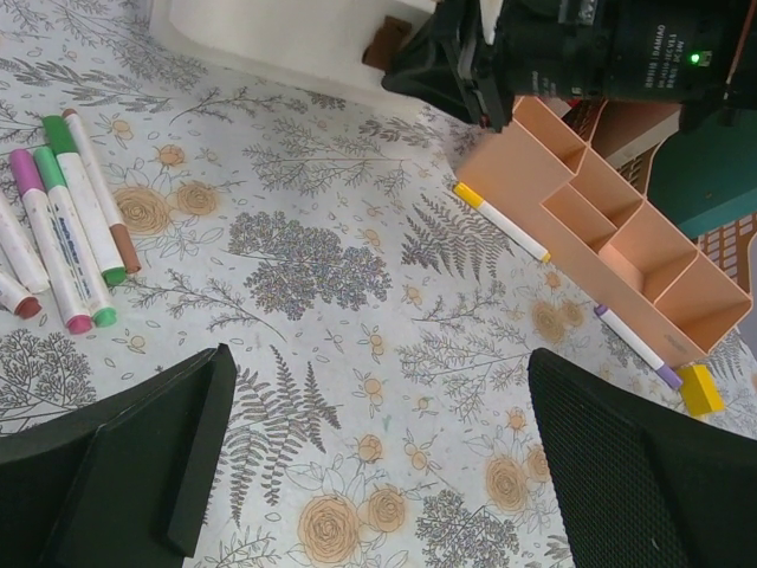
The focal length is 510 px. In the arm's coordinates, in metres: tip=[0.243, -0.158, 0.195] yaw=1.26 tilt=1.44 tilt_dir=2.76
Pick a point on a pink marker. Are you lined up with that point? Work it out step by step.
Pink marker: pixel (75, 314)
Where the gripper would land, going straight down: (222, 472)
Offset right in the picture: about -0.096 m
Offset up in the picture: about 0.071 m
Picture right, in the arm's axes = (cos(yaw), sin(yaw)) = (cos(1.26), sin(1.26)) = (0.306, 0.952)
Picture up, in the arm's axes = (-sin(yaw), cos(yaw)) = (-0.952, 0.306)
Move = offset right * picture right + offset up * picture up = -0.096 * (0.306, 0.952) + 0.071 * (-0.952, 0.306) = (-0.097, -0.070) m
New position = tip + move = (0.243, -0.158) + (-0.097, -0.070) = (0.146, -0.228) m
Length of the move = sqrt((-0.097)^2 + (-0.070)^2) = 0.120 m
Lined up (within 0.02 m)? 0.120 >= 0.02, so no
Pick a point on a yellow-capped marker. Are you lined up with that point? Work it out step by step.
Yellow-capped marker: pixel (461, 189)
Where the gripper would land, going straight down: (222, 472)
Offset right in the picture: about 0.185 m
Offset up in the picture: about 0.288 m
Picture right, in the arm's axes = (cos(yaw), sin(yaw)) = (cos(1.26), sin(1.26)) = (0.306, 0.952)
Picture up, in the arm's axes = (-sin(yaw), cos(yaw)) = (-0.952, 0.306)
Move = offset right * picture right + offset up * picture up = 0.185 * (0.306, 0.952) + 0.288 * (-0.952, 0.306) = (-0.218, 0.264) m
New position = tip + move = (0.243, -0.158) + (-0.218, 0.264) = (0.025, 0.106) m
Length of the move = sqrt((-0.218)^2 + 0.264^2) = 0.342 m
Lined up (within 0.02 m)? 0.342 >= 0.02, so no
